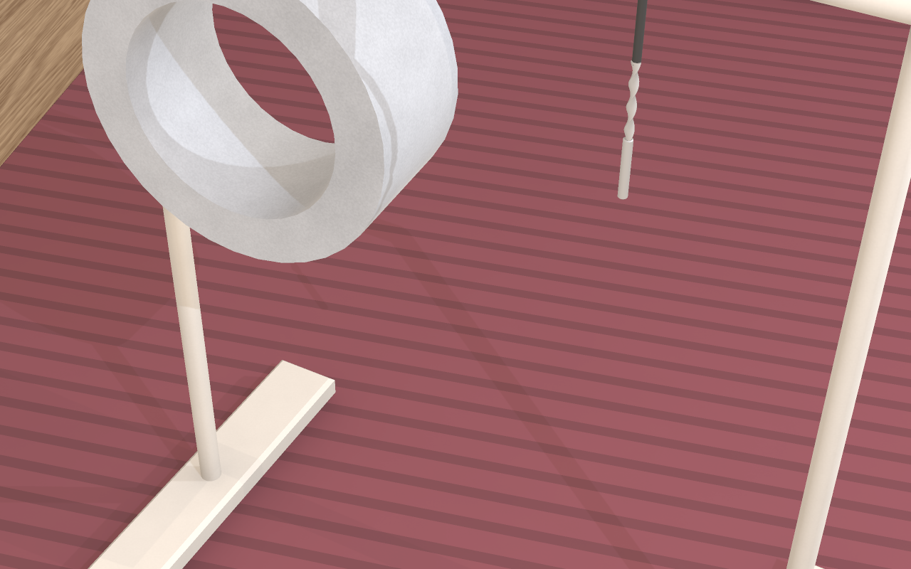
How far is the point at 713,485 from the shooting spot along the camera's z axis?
27.01 inches

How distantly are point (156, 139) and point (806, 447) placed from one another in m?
0.362

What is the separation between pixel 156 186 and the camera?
1.626 feet

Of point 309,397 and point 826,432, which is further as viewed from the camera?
point 309,397

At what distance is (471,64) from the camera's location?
968mm

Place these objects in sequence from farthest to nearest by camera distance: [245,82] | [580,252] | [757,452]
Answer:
[245,82], [580,252], [757,452]

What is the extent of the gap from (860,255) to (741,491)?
270mm

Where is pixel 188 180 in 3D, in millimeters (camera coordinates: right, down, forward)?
(-87, -34, 489)

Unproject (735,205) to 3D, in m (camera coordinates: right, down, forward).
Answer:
(0.159, -0.045, 0.853)

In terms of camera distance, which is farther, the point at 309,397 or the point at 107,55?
the point at 309,397

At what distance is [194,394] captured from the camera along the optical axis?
63.2 cm

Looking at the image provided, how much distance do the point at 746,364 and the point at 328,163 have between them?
32.0 centimetres

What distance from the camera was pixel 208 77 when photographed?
50.8 cm

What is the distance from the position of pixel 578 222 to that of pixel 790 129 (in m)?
0.164

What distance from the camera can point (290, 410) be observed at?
2.299 feet

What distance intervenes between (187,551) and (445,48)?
0.917 feet

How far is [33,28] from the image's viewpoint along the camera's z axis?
2.414 m

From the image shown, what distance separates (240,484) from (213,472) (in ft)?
0.044

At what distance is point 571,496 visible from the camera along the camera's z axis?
68.0cm

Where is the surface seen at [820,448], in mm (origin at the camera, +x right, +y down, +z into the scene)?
(117, 53, 482)

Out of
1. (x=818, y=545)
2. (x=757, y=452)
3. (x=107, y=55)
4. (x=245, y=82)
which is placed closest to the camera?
(x=107, y=55)

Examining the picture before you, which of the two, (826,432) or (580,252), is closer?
(826,432)

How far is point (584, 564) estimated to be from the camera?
65.0 centimetres
